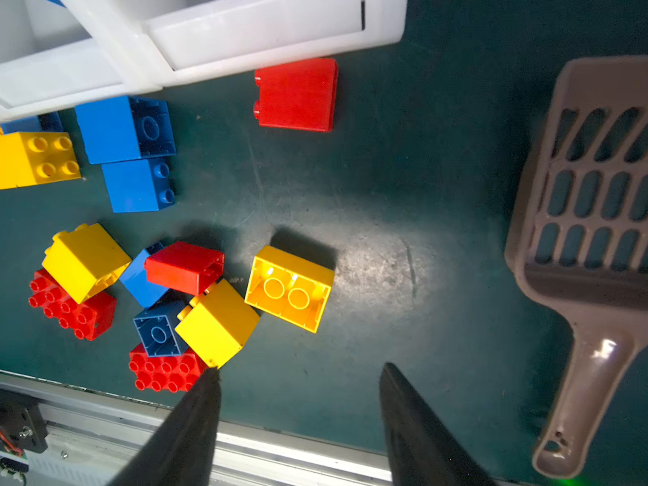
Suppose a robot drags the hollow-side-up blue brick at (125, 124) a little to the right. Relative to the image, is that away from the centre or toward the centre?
Toward the centre
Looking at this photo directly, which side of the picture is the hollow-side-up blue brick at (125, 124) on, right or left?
Left
